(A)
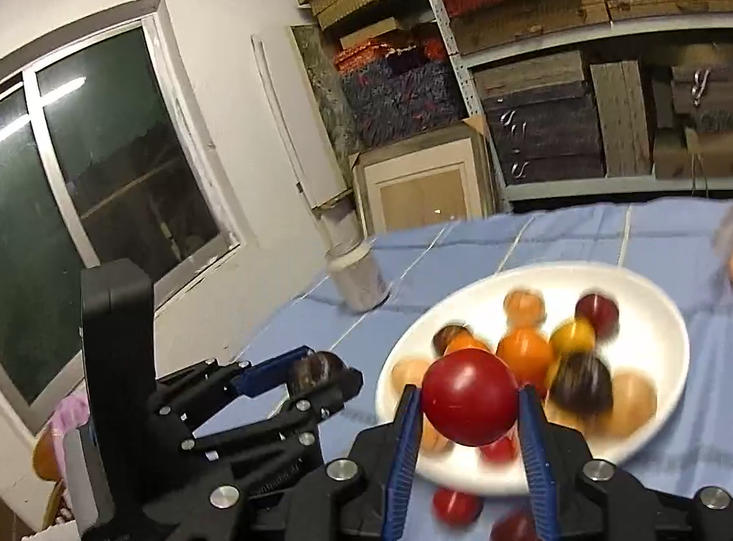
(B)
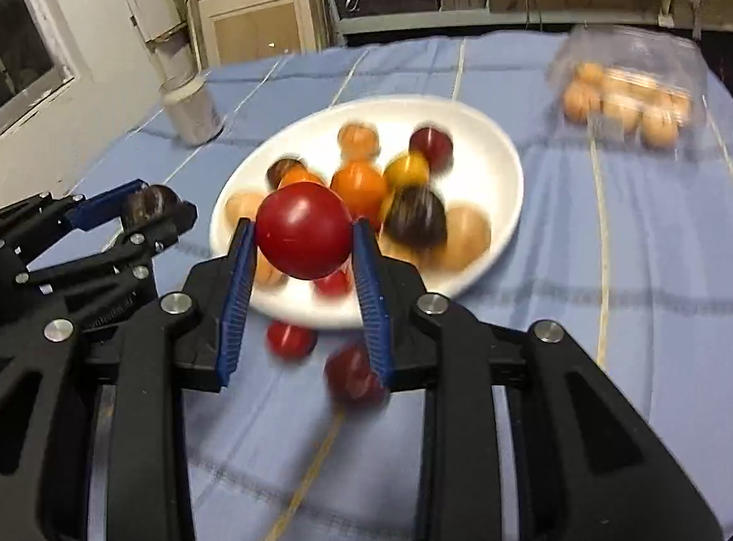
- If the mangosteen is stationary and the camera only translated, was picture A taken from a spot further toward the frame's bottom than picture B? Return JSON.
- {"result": "no"}
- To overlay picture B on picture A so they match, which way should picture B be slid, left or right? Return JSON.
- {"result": "right"}
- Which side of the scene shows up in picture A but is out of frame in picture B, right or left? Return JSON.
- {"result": "left"}
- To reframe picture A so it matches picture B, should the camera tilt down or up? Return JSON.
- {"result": "down"}
